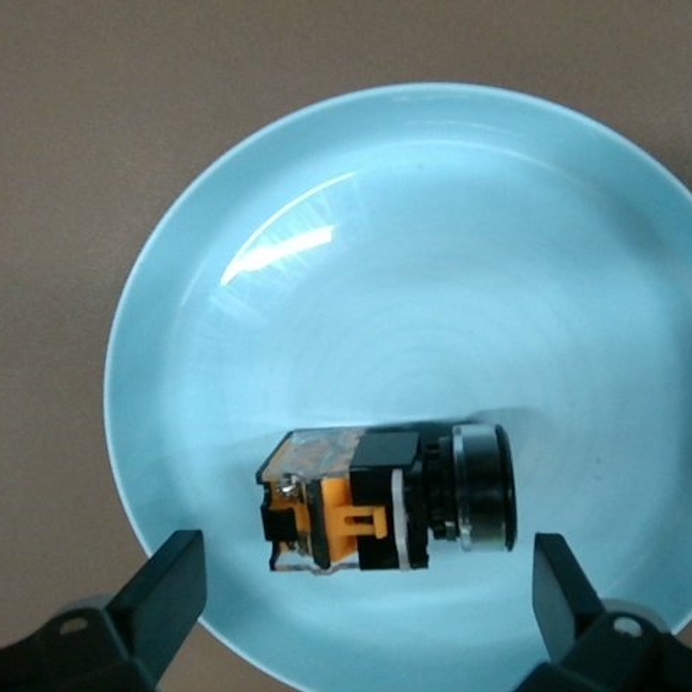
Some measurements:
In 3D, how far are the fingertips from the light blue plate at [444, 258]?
roughly 4 inches
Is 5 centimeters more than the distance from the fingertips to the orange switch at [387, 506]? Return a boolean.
True
